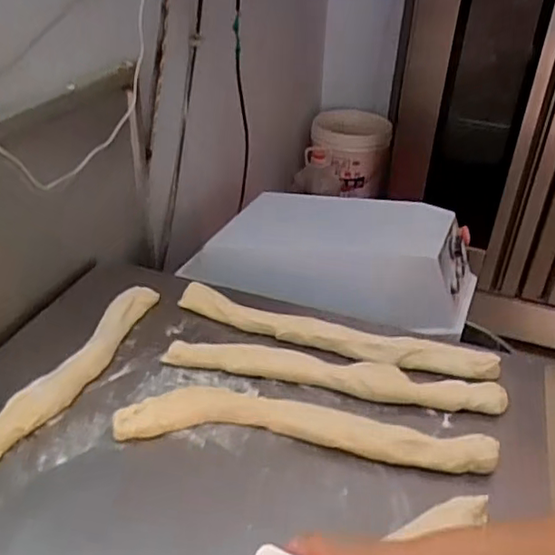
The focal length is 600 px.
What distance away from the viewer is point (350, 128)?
7.043ft

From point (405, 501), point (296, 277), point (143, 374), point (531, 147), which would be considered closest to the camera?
point (405, 501)

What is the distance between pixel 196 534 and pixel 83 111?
72.7 centimetres

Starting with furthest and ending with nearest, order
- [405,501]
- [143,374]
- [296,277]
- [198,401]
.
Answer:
[296,277], [143,374], [198,401], [405,501]

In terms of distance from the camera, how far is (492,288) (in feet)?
6.596

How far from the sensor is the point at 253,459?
0.743m

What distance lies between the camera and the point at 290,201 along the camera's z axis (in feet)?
4.297

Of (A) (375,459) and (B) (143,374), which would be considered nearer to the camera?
(A) (375,459)

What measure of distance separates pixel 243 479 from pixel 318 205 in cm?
71.3

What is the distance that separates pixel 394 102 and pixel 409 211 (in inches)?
39.48

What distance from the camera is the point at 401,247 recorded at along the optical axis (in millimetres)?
1310

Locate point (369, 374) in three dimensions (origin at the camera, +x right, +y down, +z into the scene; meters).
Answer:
(0.130, 0.136, 0.841)

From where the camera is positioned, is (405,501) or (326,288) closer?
(405,501)

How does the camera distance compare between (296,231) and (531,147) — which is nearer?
(296,231)

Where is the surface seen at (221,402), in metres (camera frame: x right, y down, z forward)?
(-0.075, 0.167, 0.796)

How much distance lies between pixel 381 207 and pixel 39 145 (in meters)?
0.690

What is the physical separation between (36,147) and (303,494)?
2.636ft

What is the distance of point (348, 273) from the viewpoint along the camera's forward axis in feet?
4.219

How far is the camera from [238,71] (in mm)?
1655

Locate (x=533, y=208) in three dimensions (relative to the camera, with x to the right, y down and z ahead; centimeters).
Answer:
(79.5, -21.5, 184.8)

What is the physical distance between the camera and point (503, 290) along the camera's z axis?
2.010m

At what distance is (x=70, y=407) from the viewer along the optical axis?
0.813 meters

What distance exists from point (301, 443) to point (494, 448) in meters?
0.240
